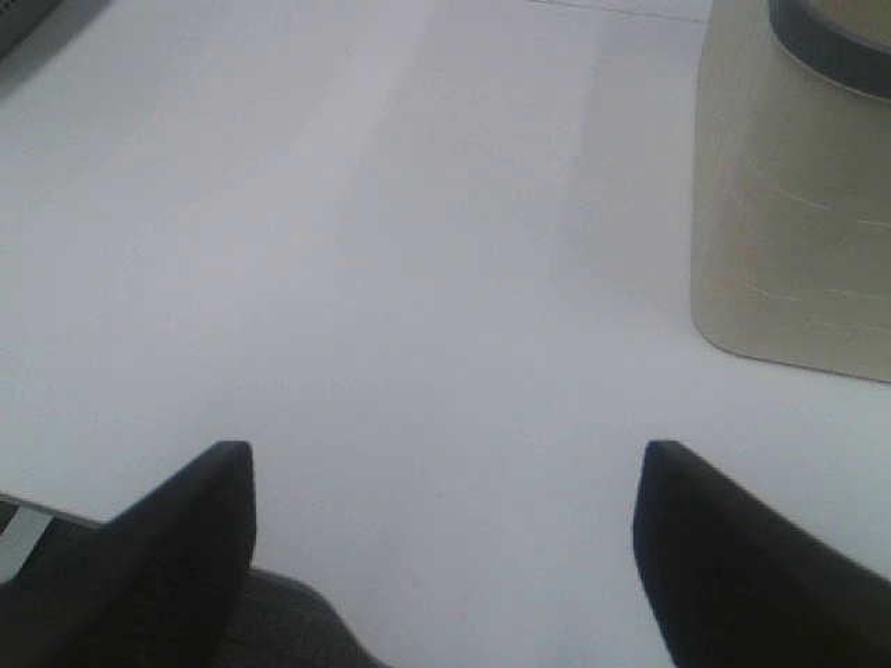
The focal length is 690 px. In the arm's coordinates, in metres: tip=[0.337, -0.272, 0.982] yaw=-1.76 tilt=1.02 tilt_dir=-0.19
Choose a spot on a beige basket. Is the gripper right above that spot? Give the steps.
Beige basket: at (794, 209)
Going straight down, the gripper lands: below the image
Error right in the image ≈ 0.162 m
Error up in the image ≈ 0.181 m
Image right, in the arm's axes = (cos(yaw), sin(yaw)) = (cos(-1.76), sin(-1.76)) = (-0.188, -0.982)
Image up, in the arm's axes = (-sin(yaw), cos(yaw)) = (0.982, -0.188)
Move = error right · image right + error up · image up = 0.162 · (-0.188, -0.982) + 0.181 · (0.982, -0.188) = (0.147, -0.193) m
Goal = tip + move = (0.337, -0.272) + (0.147, -0.193) = (0.484, -0.465) m
Length of the move = √(0.147² + (-0.193)²) = 0.243 m
Lined up (within 0.02 m)? 0.243 ≥ 0.02, so no
